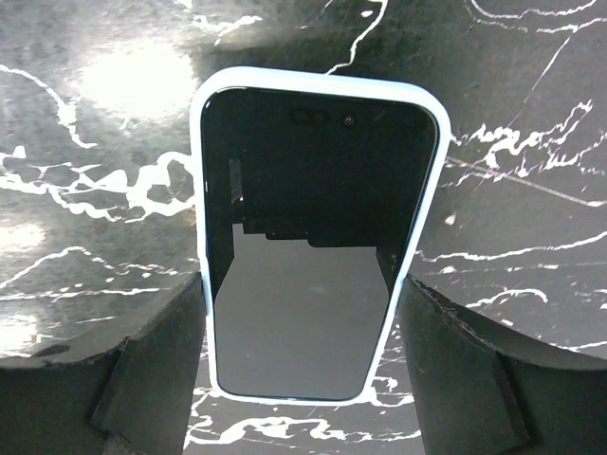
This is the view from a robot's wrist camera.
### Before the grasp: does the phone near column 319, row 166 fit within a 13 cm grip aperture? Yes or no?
Yes

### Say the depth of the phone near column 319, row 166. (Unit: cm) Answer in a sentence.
Measured from the camera, the phone near column 319, row 166 is 11.2 cm away.

